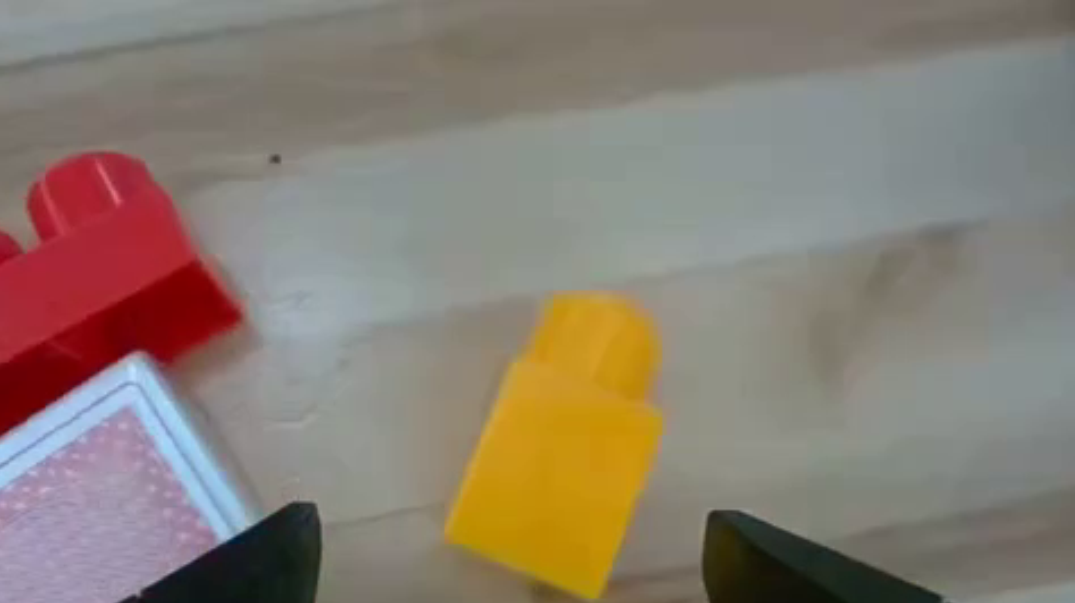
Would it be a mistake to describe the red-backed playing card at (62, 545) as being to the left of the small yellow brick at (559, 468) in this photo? No
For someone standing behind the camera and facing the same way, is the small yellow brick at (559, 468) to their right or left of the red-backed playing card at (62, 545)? Right
